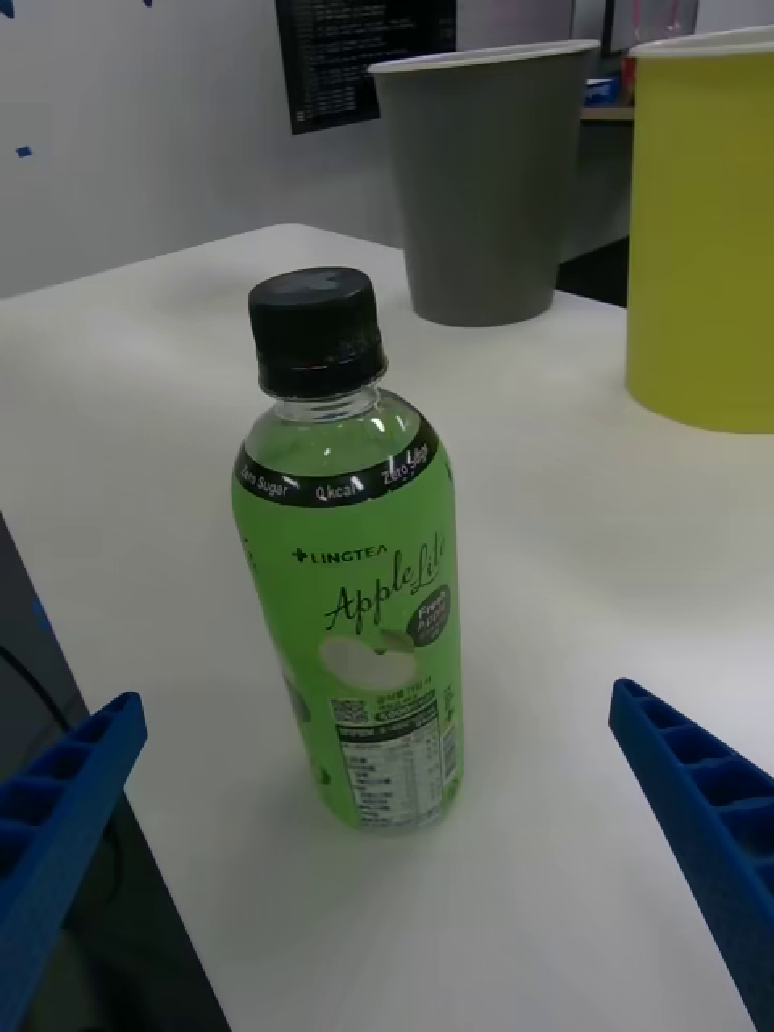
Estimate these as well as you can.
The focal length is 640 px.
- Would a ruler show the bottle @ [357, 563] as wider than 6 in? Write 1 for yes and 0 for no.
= 0
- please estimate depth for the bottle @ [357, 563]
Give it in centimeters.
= 16.0
